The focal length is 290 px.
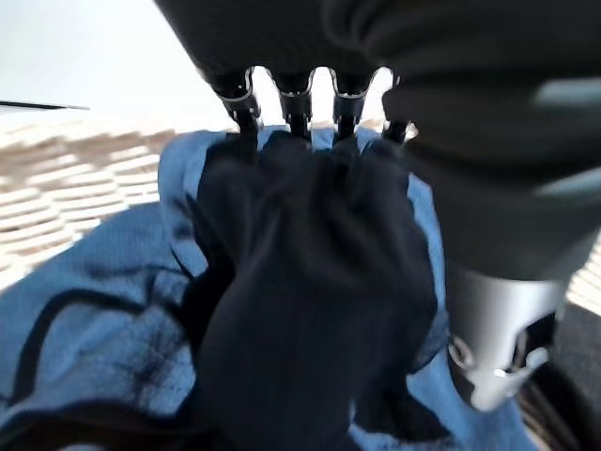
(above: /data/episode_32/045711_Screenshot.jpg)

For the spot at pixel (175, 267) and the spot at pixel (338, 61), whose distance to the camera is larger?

the spot at pixel (175, 267)

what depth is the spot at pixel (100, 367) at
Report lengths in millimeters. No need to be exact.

~92mm

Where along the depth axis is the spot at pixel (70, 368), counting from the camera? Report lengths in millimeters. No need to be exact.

~94mm

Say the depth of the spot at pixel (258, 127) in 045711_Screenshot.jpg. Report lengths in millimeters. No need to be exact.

~145mm

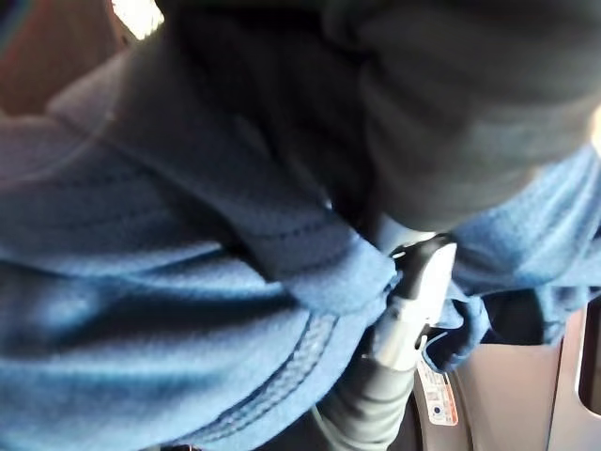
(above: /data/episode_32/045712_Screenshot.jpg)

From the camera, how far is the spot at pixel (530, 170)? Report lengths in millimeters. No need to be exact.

~73mm

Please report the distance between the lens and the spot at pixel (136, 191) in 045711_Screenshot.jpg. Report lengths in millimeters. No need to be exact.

~155mm

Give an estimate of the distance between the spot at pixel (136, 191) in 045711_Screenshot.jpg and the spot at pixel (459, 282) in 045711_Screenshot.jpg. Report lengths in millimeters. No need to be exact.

~155mm

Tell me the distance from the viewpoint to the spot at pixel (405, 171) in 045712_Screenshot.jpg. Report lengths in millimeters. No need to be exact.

~77mm

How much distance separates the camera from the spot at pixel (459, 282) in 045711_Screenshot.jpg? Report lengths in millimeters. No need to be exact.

~74mm

